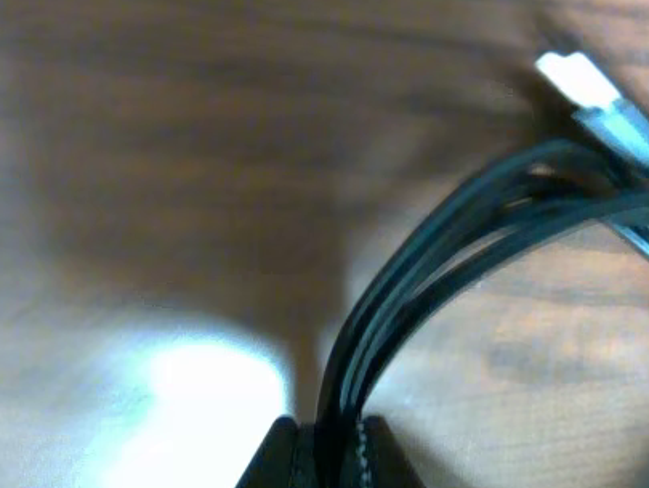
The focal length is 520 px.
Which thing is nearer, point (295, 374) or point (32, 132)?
point (32, 132)

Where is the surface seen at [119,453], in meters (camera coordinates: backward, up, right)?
(-0.106, -0.043, -0.042)

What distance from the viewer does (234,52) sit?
0.287 ft

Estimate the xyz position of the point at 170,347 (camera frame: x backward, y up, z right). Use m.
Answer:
(-0.101, -0.020, -0.030)

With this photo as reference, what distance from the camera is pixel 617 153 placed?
0.105 m

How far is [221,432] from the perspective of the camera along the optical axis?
4.29 inches

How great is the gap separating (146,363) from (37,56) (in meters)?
0.057

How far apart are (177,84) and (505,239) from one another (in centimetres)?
6.9

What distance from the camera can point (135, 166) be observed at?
90mm

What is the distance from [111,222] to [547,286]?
0.297 ft

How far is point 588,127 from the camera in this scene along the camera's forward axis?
0.103 meters

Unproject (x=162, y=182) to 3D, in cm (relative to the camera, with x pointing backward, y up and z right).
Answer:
(-9.1, 1.1, -2.8)

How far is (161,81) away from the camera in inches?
3.41

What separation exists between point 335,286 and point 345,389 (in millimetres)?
21

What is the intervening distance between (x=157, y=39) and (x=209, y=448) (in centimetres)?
8.0

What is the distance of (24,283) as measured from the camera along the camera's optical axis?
0.092 meters

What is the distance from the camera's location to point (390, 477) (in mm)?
70

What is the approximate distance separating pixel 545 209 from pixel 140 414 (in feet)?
0.304

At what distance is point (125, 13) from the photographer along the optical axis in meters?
0.083

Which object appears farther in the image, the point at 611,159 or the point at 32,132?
the point at 611,159
